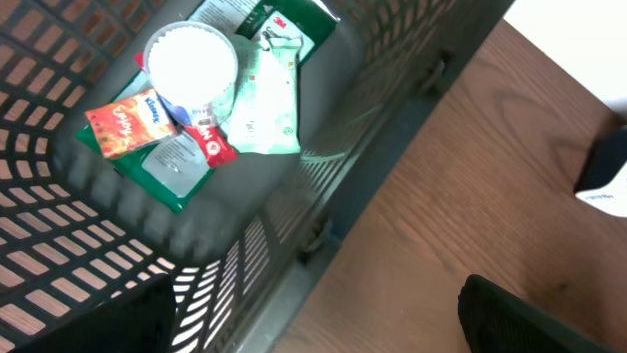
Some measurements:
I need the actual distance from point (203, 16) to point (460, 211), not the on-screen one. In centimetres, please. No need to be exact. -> Somewhere around 42 centimetres.
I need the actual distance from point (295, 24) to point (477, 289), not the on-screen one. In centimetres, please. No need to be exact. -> Somewhere around 38 centimetres.
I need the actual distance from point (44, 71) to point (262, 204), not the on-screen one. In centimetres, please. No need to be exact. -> Somewhere around 24 centimetres.
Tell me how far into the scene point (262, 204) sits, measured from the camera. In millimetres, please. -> 385 millimetres.
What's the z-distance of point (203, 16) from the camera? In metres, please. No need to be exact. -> I'd say 0.38 metres.
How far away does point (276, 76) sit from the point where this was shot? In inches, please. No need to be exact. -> About 14 inches.
